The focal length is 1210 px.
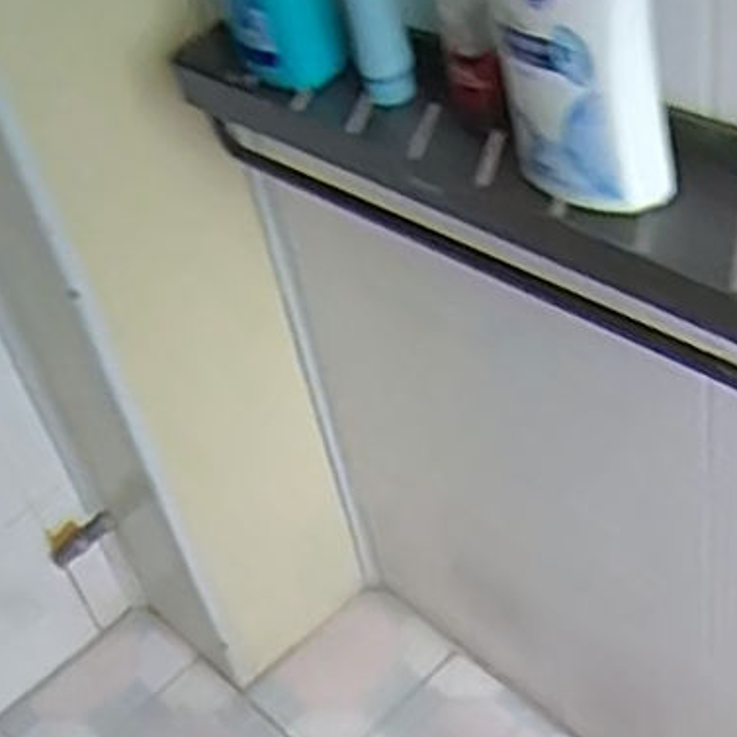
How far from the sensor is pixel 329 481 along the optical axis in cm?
157.9

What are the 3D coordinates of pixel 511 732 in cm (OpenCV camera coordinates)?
(16.9, 43.2, 147.5)

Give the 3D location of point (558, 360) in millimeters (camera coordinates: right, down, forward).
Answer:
(229, -10, 1480)

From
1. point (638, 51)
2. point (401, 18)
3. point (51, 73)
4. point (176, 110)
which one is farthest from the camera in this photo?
point (176, 110)

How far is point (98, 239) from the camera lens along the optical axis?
125.7 centimetres

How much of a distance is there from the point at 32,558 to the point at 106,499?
0.139 m

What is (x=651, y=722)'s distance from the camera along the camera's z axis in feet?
4.664

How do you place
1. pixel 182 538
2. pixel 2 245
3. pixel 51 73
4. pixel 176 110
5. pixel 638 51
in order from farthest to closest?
pixel 182 538 > pixel 2 245 > pixel 176 110 > pixel 51 73 > pixel 638 51

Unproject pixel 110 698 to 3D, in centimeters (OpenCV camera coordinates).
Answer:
(-33.6, 43.0, 157.9)

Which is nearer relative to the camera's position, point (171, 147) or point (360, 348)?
point (171, 147)

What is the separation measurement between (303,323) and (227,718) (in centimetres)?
51.6

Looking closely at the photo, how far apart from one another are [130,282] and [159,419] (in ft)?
0.744

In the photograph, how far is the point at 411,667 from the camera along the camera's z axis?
1.542 m

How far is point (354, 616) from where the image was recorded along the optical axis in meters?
1.600

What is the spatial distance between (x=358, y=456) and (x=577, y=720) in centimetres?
41.2

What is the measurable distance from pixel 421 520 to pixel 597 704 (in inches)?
12.06

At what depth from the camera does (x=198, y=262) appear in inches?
53.14

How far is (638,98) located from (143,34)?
523 millimetres

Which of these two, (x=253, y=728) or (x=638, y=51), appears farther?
(x=253, y=728)

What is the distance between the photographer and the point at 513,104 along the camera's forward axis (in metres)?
0.746

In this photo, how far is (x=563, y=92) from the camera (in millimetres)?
702

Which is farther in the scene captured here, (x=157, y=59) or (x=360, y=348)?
(x=360, y=348)

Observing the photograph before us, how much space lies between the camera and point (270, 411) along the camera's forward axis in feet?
5.015
